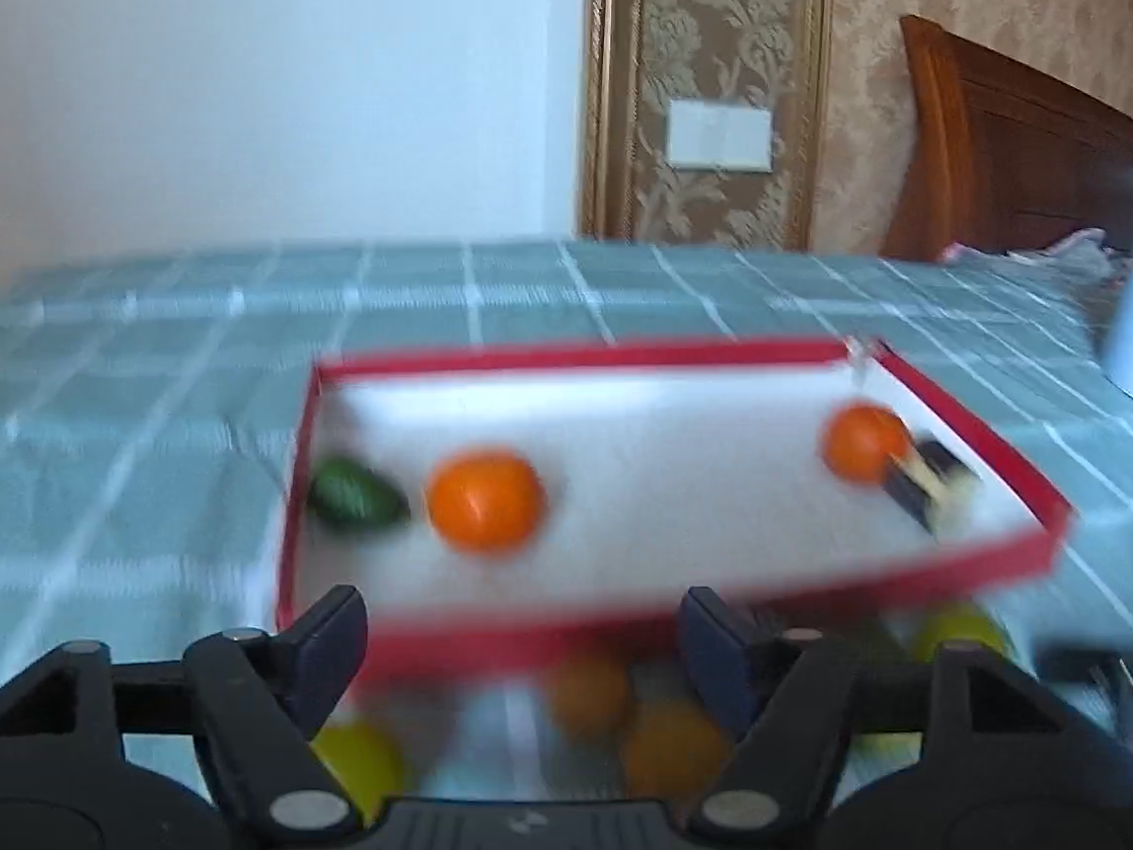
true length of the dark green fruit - 3.8 centimetres
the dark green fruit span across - 2.5 centimetres
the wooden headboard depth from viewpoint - 113.1 centimetres
